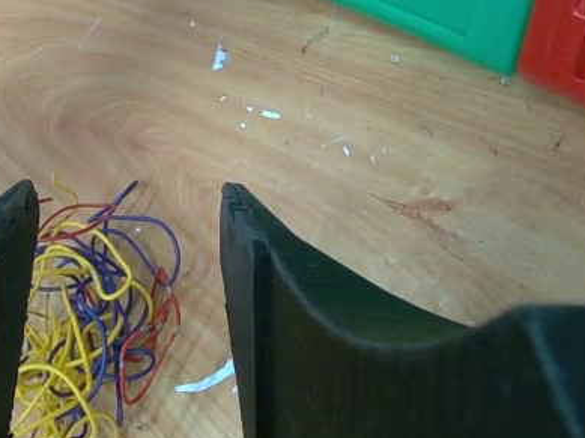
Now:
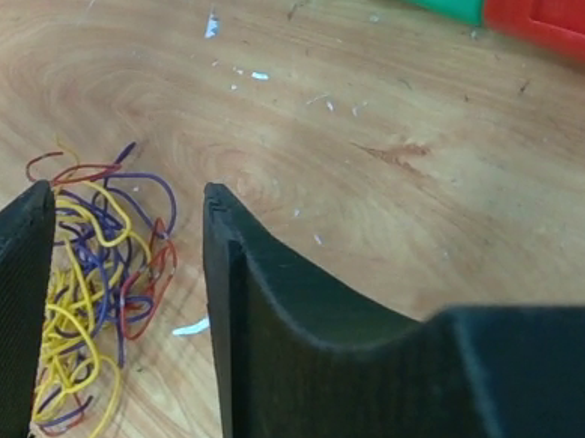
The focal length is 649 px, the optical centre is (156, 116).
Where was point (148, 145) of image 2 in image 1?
[150, 183]
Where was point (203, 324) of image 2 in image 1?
[208, 378]
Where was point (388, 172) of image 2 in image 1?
[409, 228]
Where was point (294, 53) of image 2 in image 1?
[307, 91]
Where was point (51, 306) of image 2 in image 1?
[45, 364]
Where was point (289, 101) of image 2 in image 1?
[302, 144]
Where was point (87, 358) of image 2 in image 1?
[84, 418]
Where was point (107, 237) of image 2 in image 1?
[106, 286]
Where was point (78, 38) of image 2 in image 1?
[79, 63]
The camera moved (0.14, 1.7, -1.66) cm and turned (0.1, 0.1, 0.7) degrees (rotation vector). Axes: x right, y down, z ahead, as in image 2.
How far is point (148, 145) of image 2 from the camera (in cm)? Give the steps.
Same point in image 1: (150, 183)
Lens distortion: small
With the camera's turn undone = (150, 183) rotated by (-0.1, -0.1, -0.7) degrees = (150, 184)
Parallax in y = 184 - 145 = 39 px
Pixels from centre = 184 - 116 = 68 px
Depth = (focal length * move down - pixels from centre * move ahead) / parallax = (649 * 1.7 - 68 * (-1.66)) / 39 = (1103.3 - (-112.88)) / 39 = 1216.18 / 39 = 31.2 cm
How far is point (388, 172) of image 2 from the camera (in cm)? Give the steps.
Same point in image 1: (409, 228)
Lens distortion: small
With the camera's turn undone = (409, 228) rotated by (-0.1, -0.1, -0.7) degrees = (409, 226)
Parallax in y = 226 - 172 = 54 px
Pixels from centre = 226 - 116 = 110 px
Depth = (focal length * move down - pixels from centre * move ahead) / parallax = (649 * 1.7 - 110 * (-1.66)) / 54 = (1103.3 - (-182.6)) / 54 = 1285.9 / 54 = 23.8 cm
